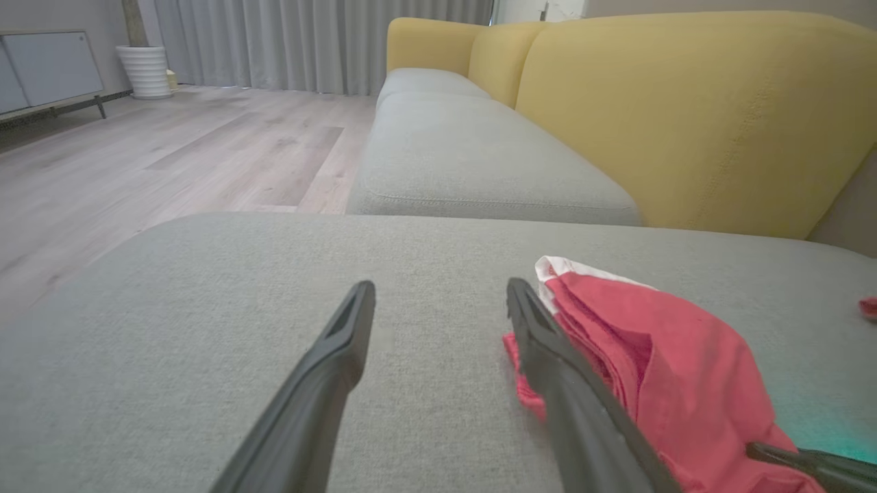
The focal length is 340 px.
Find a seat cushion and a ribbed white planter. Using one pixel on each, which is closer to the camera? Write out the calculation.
Seat cushion: at (461, 161), depth ≈ 65.7 cm
Ribbed white planter: at (144, 60), depth ≈ 241.3 cm
Compare the depths: 65.7 < 241.3
Answer: seat cushion
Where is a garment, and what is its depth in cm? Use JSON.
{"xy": [671, 360], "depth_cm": 19.1}
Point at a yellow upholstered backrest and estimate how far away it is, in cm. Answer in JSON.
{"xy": [503, 42], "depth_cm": 167.1}
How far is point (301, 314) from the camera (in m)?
0.254
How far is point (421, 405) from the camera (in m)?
0.199
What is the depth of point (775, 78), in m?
0.472
